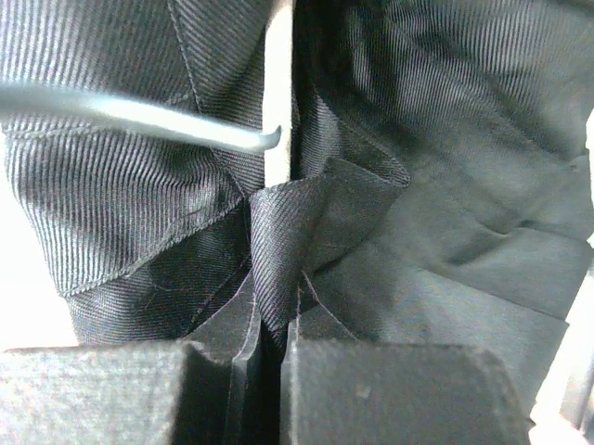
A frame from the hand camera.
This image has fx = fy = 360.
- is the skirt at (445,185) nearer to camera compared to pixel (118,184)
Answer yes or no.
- No.
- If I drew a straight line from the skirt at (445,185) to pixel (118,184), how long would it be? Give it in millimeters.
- Approx. 156 millimetres.
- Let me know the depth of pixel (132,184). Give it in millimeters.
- Approx. 96 millimetres.
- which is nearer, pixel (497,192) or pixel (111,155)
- Pixel (111,155).
